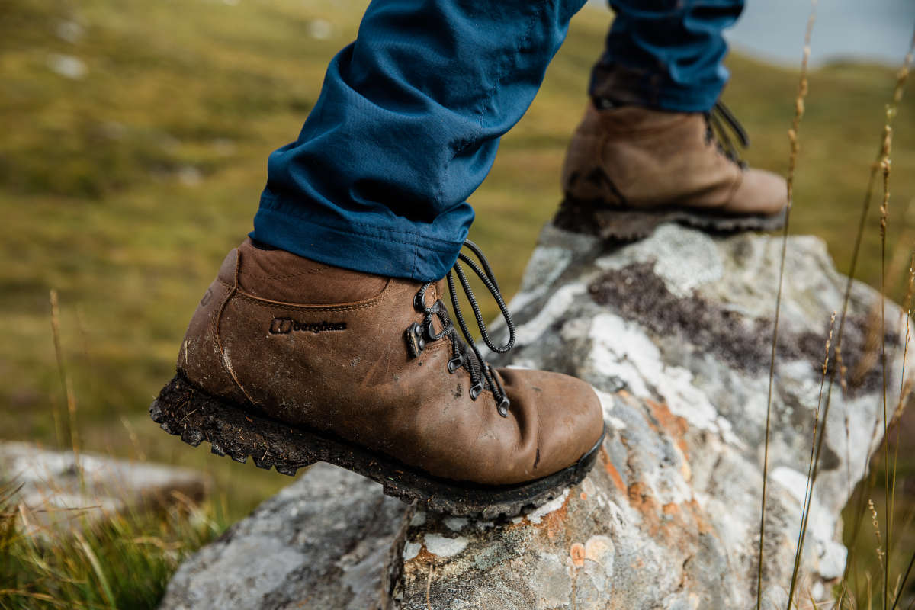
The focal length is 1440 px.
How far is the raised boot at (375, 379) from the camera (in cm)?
90.5
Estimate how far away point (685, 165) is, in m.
1.235
